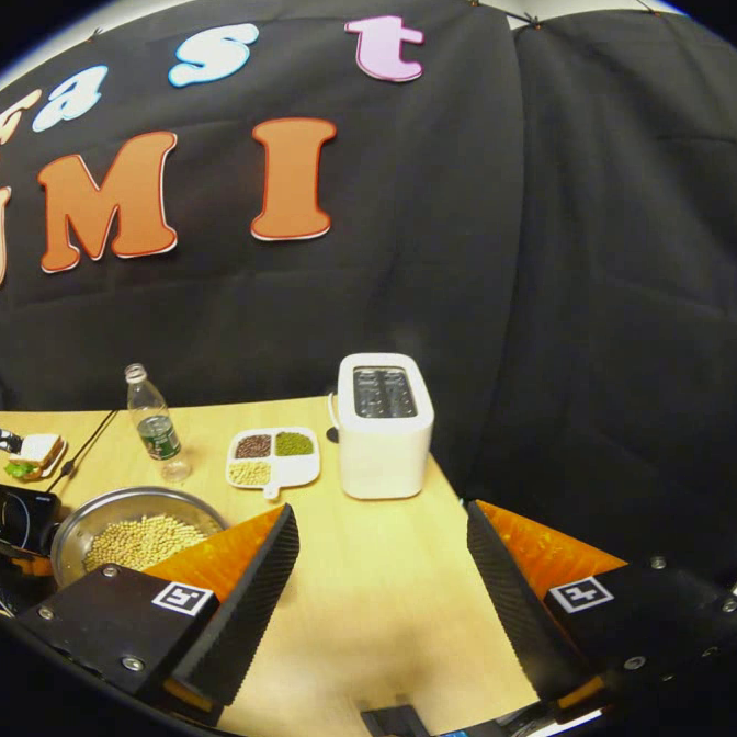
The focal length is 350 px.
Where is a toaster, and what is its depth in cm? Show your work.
Location: (384, 427)
Opposite edges: (336, 427), (432, 427)
Apparent size = 432 − 336 = 96 px
Actual size ≈ 11.7 cm
Distance from the camera = focal length × actual size / apparent size = 350 × 11.7 / 96 = 42.7 cm
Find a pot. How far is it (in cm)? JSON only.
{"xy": [138, 535], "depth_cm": 31.8}
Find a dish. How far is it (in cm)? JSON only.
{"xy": [275, 458], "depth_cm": 53.9}
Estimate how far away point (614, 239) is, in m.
0.52
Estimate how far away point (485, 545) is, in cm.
11.5
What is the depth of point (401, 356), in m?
0.58
